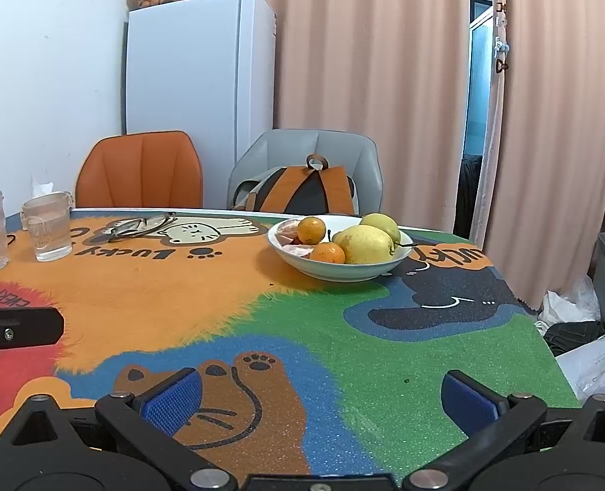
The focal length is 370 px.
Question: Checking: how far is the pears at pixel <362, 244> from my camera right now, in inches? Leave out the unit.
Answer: 18.0

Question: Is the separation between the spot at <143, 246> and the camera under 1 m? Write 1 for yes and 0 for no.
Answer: 1

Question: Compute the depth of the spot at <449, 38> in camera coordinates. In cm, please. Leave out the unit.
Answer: 146.7

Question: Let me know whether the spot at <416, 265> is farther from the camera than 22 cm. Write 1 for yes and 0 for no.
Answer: 1

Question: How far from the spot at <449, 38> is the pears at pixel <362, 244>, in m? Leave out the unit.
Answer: 1.538

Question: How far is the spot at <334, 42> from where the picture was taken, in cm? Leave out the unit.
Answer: 156.8

